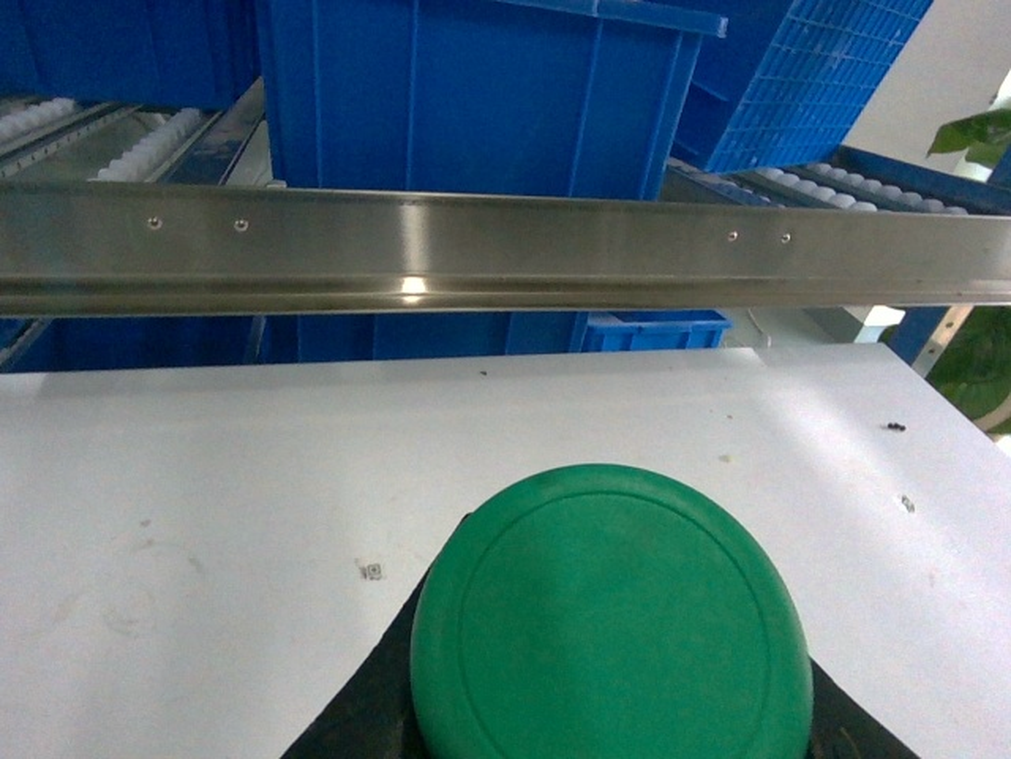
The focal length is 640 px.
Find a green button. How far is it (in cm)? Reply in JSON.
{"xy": [602, 617], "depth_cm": 6.5}
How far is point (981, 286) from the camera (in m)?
0.705
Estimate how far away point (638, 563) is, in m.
0.068
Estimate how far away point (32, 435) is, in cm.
46.9
